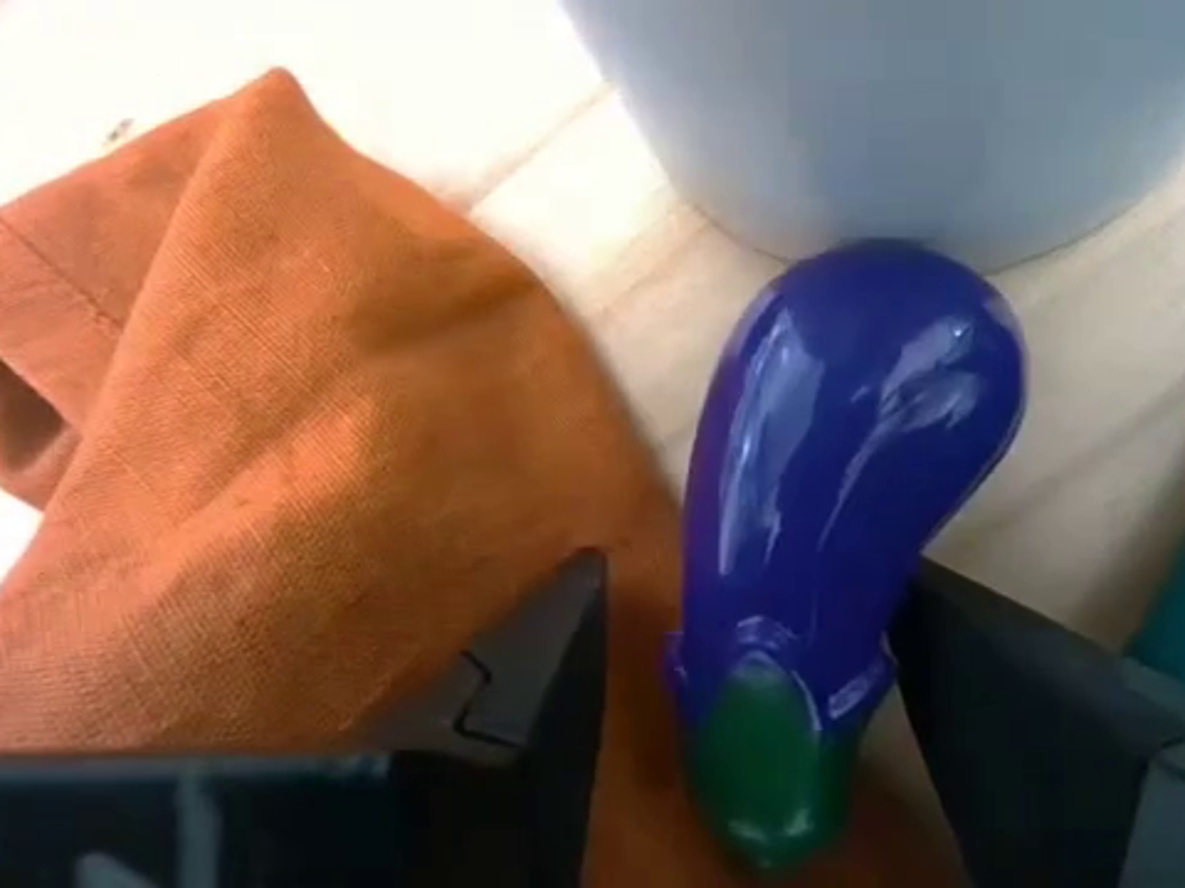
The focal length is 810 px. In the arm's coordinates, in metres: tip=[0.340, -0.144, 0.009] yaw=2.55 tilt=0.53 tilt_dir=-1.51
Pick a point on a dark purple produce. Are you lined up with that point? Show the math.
Dark purple produce: at (852, 494)
Spot straight below the gripper: (741, 587)
Gap right in the picture ≈ 0.018 m
Gap up in the picture ≈ 0.013 m
Picture right, in the arm's axes = (cos(yaw), sin(yaw)) = (cos(2.55), sin(2.55)) = (-0.830, 0.558)
Picture up, in the arm's axes = (-sin(yaw), cos(yaw)) = (-0.558, -0.830)
Move = gap right × picture right + gap up × picture up = 0.018 × (-0.830, 0.558) + 0.013 × (-0.558, -0.830) = (-0.022, -0.001) m
Target = tip + move = (0.340, -0.144) + (-0.022, -0.001) = (0.318, -0.145) m
Length of the move = √((-0.022)² + (-0.001)²) = 0.022 m
Lined up (within 0.02 m)? 0.022 ≥ 0.02, so no
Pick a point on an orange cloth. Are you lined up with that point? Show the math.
Orange cloth: at (250, 445)
Spot straight below the gripper: (741, 587)
Gap right in the picture ≈ -0.050 m
Gap up in the picture ≈ 0.018 m
Picture right, in the arm's axes = (cos(yaw), sin(yaw)) = (cos(2.55), sin(2.55)) = (-0.830, 0.558)
Picture up, in the arm's axes = (-sin(yaw), cos(yaw)) = (-0.558, -0.830)
Move = gap right × picture right + gap up × picture up = -0.050 × (-0.830, 0.558) + 0.018 × (-0.558, -0.830) = (0.031, -0.043) m
Target = tip + move = (0.340, -0.144) + (0.031, -0.043) = (0.371, -0.187) m
Length of the move = √(0.031² + (-0.043)²) = 0.053 m
Lined up (within 0.02 m)? 0.053 ≥ 0.02, so no
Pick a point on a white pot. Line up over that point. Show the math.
White pot: at (917, 99)
Spot straight below the gripper: (741, 587)
Gap right in the picture ≈ 0.025 m
Gap up in the picture ≈ 0.046 m
Picture right, in the arm's axes = (cos(yaw), sin(yaw)) = (cos(2.55), sin(2.55)) = (-0.830, 0.558)
Picture up, in the arm's axes = (-sin(yaw), cos(yaw)) = (-0.558, -0.830)
Move = gap right × picture right + gap up × picture up = 0.025 × (-0.830, 0.558) + 0.046 × (-0.558, -0.830) = (-0.046, -0.024) m
Target = tip + move = (0.340, -0.144) + (-0.046, -0.024) = (0.294, -0.168) m
Length of the move = √((-0.046)² + (-0.024)²) = 0.052 m
Lined up before moving (within 0.02 m)? 0.052 ≥ 0.02, so no
